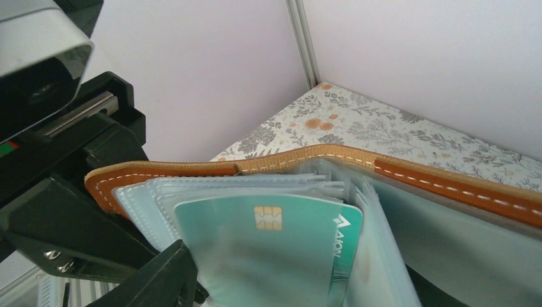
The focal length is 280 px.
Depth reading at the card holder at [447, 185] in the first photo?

about 6.5cm

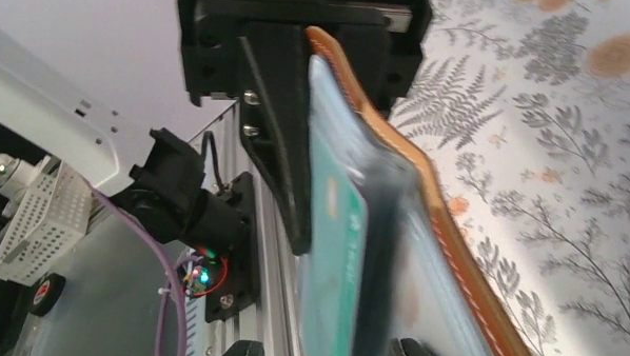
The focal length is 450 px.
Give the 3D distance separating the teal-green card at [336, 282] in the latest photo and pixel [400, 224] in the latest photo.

about 2.5cm

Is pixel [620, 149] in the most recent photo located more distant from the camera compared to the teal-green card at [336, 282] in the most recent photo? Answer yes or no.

yes

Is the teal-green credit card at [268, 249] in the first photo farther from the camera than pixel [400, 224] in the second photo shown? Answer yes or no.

no

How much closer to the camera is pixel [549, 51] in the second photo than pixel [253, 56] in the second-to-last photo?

32.0cm

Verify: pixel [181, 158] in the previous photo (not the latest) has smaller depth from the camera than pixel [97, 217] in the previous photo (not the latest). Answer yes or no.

no

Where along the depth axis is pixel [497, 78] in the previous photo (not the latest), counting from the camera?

about 43.4cm

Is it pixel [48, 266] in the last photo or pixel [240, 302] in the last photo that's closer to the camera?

pixel [240, 302] in the last photo

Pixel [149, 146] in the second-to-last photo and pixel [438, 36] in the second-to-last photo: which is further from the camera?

pixel [149, 146] in the second-to-last photo

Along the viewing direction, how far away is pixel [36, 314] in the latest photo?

about 77.1cm

